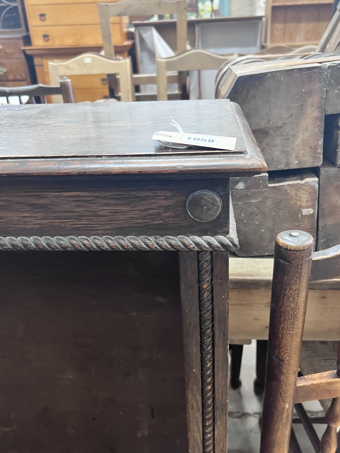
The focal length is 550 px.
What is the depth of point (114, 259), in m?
1.11
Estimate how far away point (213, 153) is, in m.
0.98
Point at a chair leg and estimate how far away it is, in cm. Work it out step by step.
Pixel: (260, 366)
Edges: (258, 396), (262, 340)
Apparent span = √((262 - 258)² + (396 - 340)²) = 56 px
True span ≈ 18.2 cm
Depth = focal length × true span / apparent span = 550 × 18.2 / 56 = 178.8 cm
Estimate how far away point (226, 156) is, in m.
0.97
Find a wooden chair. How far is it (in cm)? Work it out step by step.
Pixel: (95, 68)
Edges: (48, 64), (131, 75)
Apparent span = √((131 - 48)² + (75 - 64)²) = 84 px
True span ≈ 37.8 cm
Depth = focal length × true span / apparent span = 550 × 37.8 / 84 = 247.5 cm
